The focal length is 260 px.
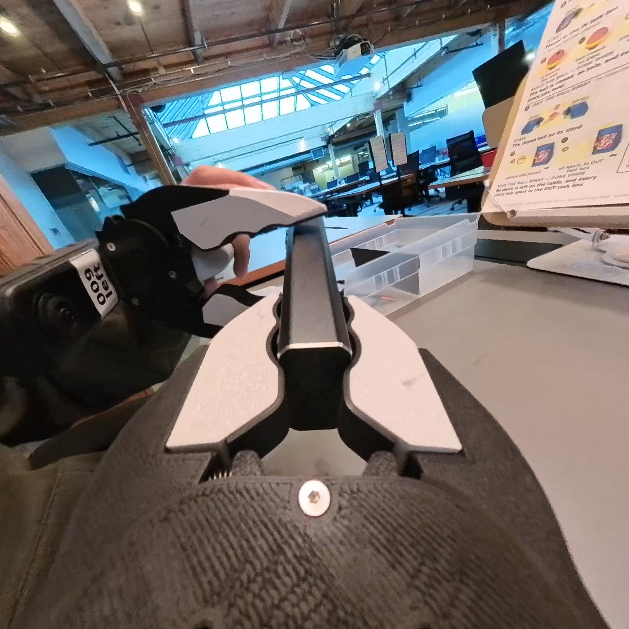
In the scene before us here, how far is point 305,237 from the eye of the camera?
0.487 feet

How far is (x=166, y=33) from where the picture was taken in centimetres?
364.0

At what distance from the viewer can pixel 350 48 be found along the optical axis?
4.231 metres

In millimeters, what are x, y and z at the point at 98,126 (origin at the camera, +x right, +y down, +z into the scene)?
(-3904, -3390, 4761)

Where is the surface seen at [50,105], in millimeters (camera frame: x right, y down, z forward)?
(-3702, -2935, 3702)

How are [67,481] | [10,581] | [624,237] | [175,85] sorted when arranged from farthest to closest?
[175,85]
[624,237]
[67,481]
[10,581]

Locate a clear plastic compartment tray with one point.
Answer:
(408,258)

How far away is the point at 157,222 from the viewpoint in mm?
163

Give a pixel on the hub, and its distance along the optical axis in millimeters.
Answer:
(309,272), 117 millimeters

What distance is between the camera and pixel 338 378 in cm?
8.9

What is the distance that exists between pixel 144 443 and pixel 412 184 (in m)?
4.163

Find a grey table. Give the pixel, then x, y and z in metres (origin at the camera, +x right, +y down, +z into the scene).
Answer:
[510,357], at (0.209, 0.046, 0.281)

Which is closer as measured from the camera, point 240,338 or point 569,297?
point 240,338

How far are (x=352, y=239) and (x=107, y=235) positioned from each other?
48.4cm

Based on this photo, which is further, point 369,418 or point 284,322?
point 284,322

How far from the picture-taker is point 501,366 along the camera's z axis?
274 mm

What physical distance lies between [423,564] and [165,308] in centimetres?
19.9

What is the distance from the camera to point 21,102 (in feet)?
11.601

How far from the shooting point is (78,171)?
4.446 m

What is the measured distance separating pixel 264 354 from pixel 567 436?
0.245 m

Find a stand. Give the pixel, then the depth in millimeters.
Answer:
(596,238), 420 millimeters
